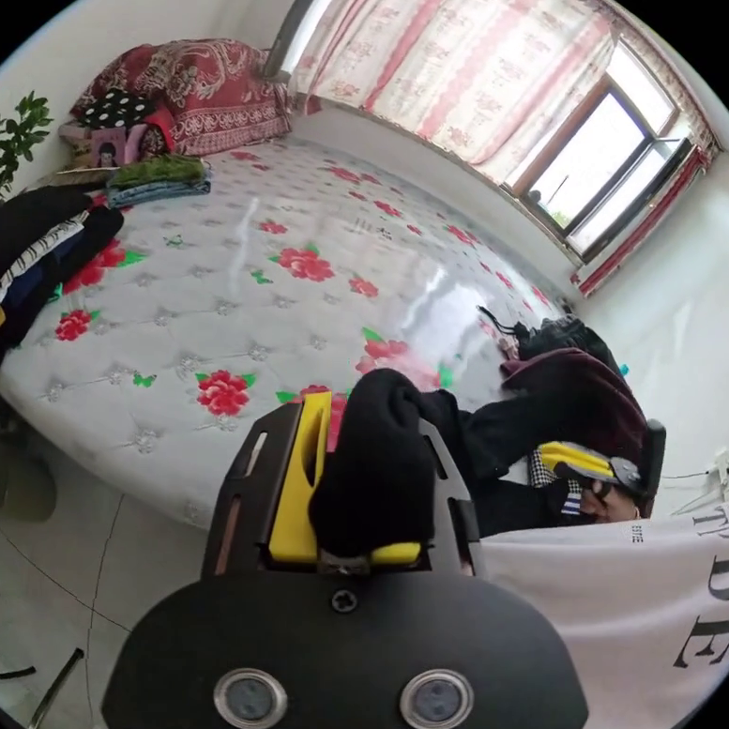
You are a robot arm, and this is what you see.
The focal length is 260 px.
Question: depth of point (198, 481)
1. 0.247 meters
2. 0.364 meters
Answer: 1

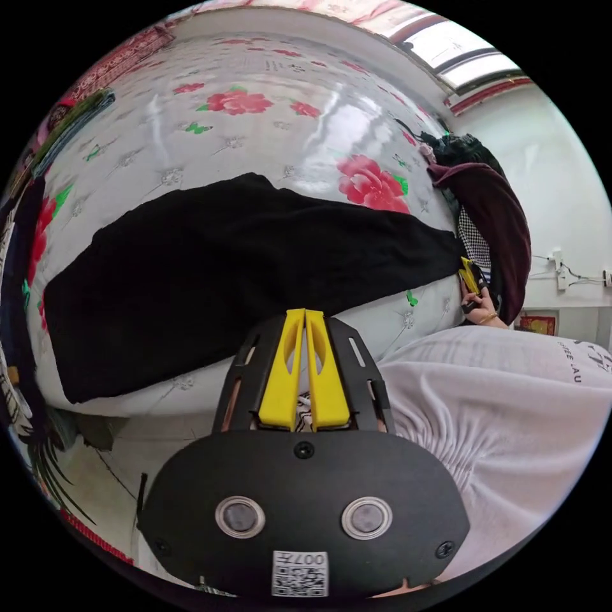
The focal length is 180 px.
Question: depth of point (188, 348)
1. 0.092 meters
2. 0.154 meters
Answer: 2

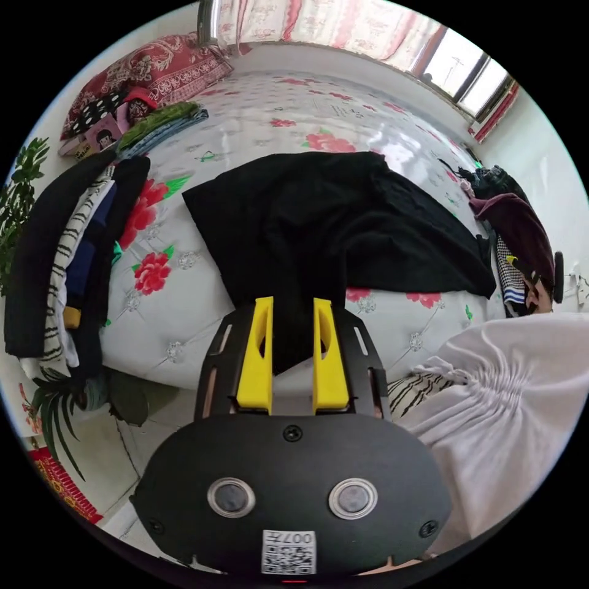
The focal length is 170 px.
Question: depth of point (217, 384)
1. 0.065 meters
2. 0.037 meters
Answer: 1

